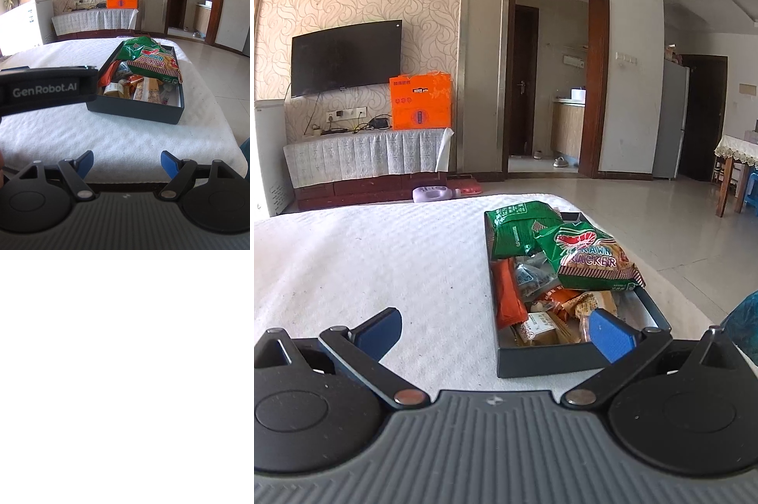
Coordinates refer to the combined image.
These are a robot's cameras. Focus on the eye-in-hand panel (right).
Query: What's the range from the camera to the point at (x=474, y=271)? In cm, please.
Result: 40.1 cm
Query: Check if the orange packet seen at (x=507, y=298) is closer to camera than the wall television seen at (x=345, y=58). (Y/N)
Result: Y
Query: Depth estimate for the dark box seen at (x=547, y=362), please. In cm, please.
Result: 24.1 cm
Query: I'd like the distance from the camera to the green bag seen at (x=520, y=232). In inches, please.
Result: 16.1 in
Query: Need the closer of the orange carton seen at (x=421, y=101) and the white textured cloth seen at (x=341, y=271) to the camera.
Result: the white textured cloth
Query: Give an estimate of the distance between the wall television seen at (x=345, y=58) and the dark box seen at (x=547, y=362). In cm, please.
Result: 240.4 cm
